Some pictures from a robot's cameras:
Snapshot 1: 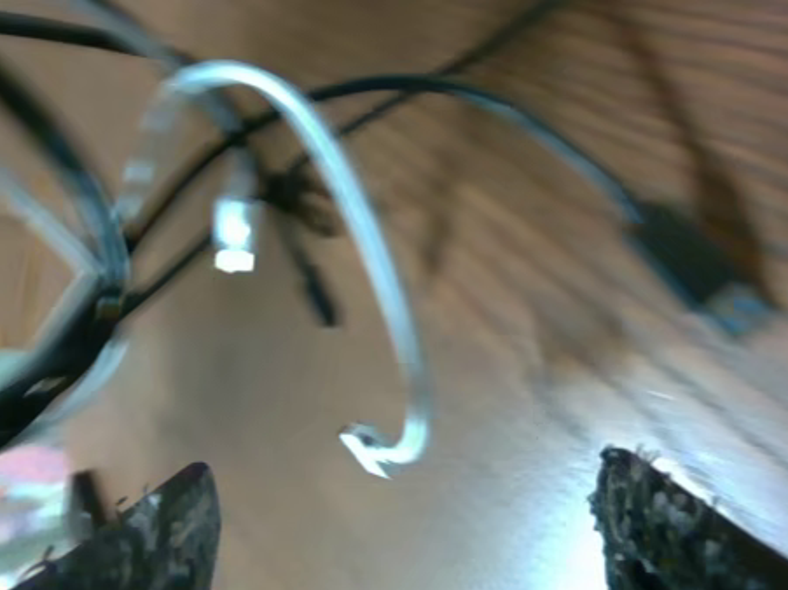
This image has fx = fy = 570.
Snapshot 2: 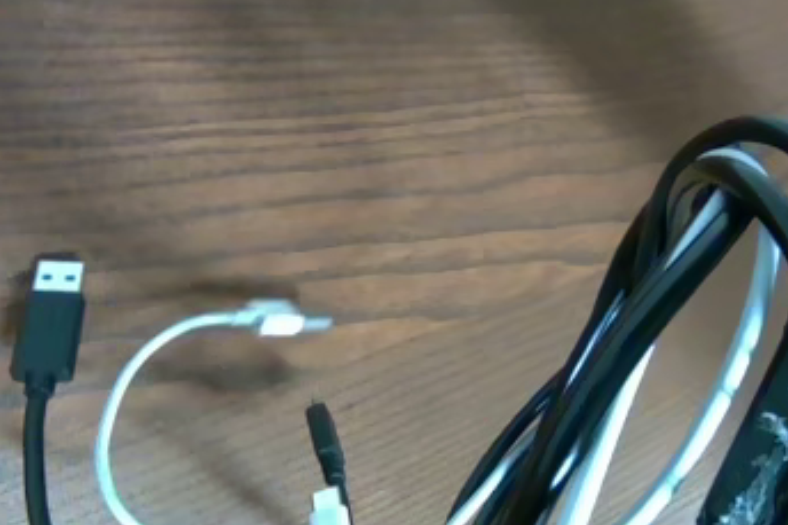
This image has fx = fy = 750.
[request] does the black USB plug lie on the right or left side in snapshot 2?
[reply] left
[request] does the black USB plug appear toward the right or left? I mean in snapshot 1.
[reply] right
